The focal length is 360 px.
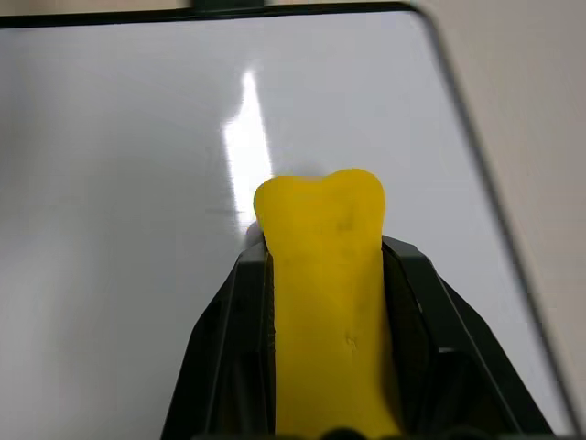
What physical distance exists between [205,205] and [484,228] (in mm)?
94

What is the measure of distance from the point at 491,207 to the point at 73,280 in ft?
0.450

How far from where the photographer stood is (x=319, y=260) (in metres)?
0.085

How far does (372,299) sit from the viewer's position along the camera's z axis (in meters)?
0.081

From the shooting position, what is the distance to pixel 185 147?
0.403ft

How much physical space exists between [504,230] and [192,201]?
10.6cm

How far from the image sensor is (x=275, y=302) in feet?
0.269

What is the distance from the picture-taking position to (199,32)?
0.133m

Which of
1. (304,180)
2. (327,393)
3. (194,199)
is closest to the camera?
(327,393)

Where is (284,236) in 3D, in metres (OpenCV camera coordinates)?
(-0.001, 0.004, 0.089)

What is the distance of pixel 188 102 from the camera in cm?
12.7

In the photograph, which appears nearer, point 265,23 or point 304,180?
point 304,180

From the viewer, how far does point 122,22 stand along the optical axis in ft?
0.422

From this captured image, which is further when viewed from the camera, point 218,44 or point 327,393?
point 218,44

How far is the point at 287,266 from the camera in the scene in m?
0.085

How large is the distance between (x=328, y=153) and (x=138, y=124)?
0.066m

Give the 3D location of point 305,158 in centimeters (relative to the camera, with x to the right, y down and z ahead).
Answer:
(0.6, -2.2, 13.0)

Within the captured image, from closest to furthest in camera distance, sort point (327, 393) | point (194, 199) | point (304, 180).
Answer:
1. point (327, 393)
2. point (304, 180)
3. point (194, 199)

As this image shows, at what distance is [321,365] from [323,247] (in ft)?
0.086

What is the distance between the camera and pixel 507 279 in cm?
11.7

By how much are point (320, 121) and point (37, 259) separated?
0.103 meters

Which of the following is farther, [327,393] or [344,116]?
[344,116]

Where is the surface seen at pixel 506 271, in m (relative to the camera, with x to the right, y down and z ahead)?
(0.072, 0.017, 0.118)
